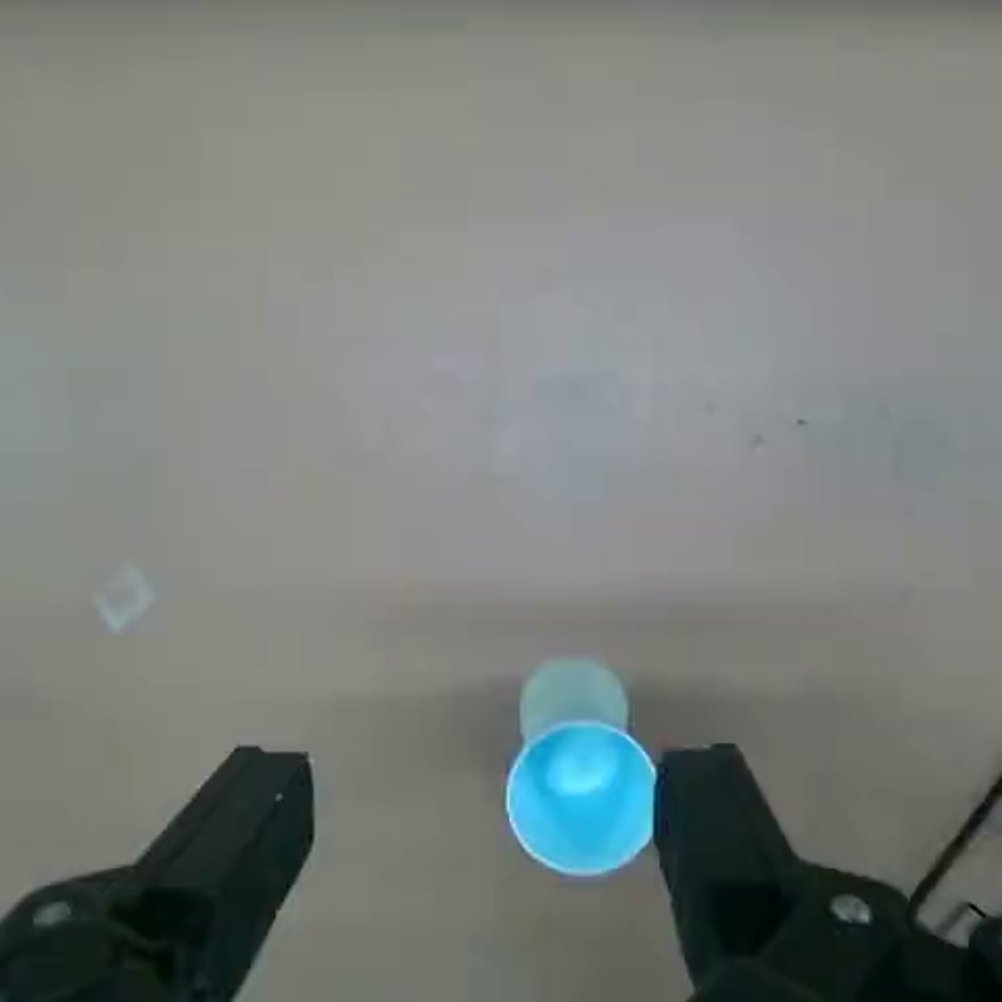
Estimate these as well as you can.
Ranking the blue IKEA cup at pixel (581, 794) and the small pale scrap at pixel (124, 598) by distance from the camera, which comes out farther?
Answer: small pale scrap
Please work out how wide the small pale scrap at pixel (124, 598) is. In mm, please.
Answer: 46
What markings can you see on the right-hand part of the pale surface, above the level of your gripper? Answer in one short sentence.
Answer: There are a few small dark specks on it.
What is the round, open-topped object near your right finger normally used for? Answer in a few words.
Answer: Holding drinks
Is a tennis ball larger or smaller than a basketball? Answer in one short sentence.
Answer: A tennis ball is smaller than a basketball.
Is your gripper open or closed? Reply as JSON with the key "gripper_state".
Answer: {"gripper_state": "open"}
